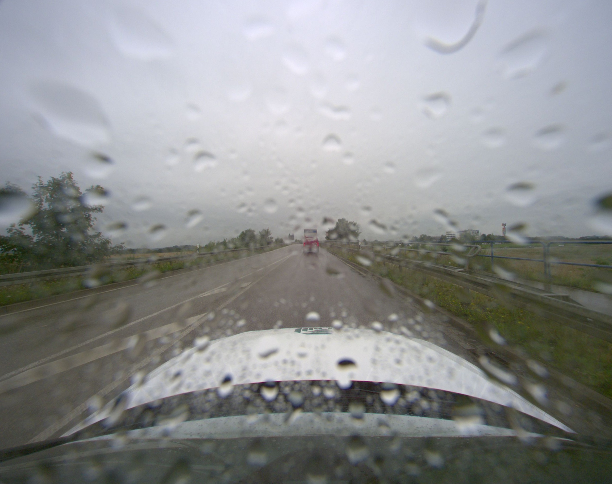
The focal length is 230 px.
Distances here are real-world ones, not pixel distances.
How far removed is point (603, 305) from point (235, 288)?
854cm

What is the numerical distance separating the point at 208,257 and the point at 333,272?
10.4 meters

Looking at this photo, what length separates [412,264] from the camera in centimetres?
754

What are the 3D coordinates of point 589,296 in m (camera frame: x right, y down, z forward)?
(7.04, 1.39, 5.78)

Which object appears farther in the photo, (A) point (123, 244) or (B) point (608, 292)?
(A) point (123, 244)

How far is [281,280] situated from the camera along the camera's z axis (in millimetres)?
8901

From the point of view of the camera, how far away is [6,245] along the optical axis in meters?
9.46

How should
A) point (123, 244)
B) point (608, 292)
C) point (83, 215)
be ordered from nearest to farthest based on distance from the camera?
1. point (608, 292)
2. point (83, 215)
3. point (123, 244)

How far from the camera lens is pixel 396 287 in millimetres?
7000

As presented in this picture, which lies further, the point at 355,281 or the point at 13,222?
the point at 13,222

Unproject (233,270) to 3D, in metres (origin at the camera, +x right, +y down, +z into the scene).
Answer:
(-4.23, 1.60, 12.60)

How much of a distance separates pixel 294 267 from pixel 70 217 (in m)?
11.1

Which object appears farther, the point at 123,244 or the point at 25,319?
the point at 123,244

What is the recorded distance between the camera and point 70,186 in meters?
10.7

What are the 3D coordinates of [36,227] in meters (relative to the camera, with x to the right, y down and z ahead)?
(-12.01, -0.56, 10.04)

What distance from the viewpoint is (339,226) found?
2495 inches

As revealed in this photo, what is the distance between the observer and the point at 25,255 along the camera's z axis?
30.6ft

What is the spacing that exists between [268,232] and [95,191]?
46.7 m

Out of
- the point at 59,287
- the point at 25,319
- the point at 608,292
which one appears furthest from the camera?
the point at 59,287

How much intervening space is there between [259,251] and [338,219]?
40.5 meters

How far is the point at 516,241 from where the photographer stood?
25.8 feet

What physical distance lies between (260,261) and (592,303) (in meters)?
15.7

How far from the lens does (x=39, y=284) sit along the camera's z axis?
273 inches
